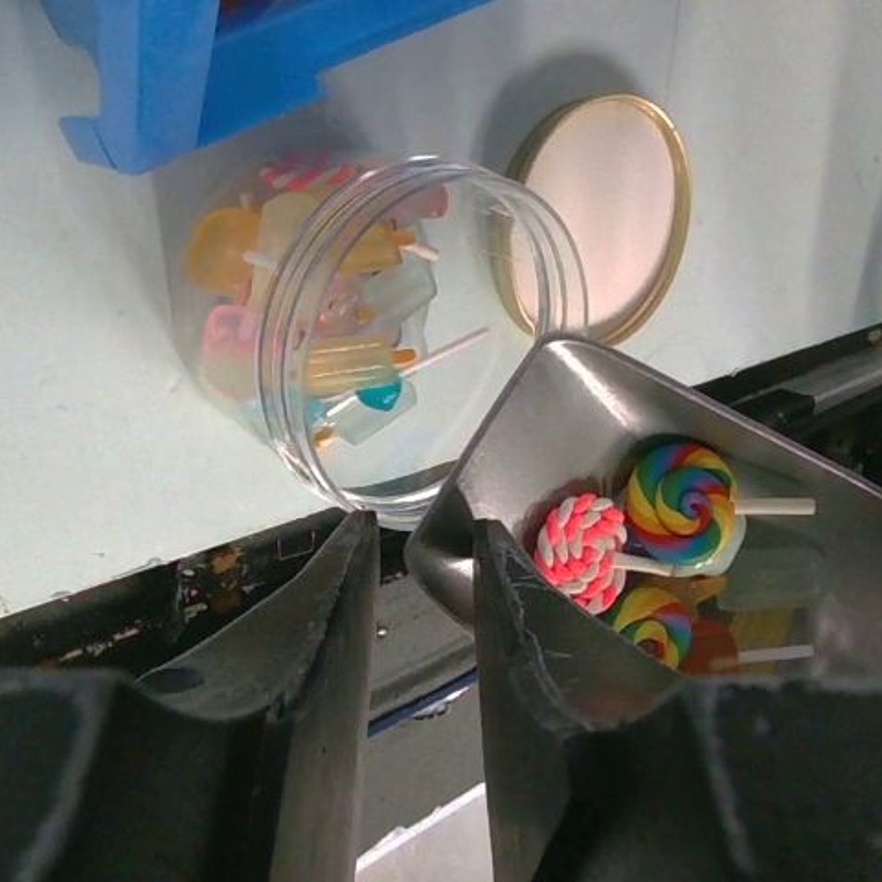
In a mirrored copy of this image, which would be further left, the gold-rimmed lid or the jar? Answer: The gold-rimmed lid
Would a hand coming straight in from the right edge of the frame pass the gold-rimmed lid's horizontal position before reaching the jar's? Answer: Yes
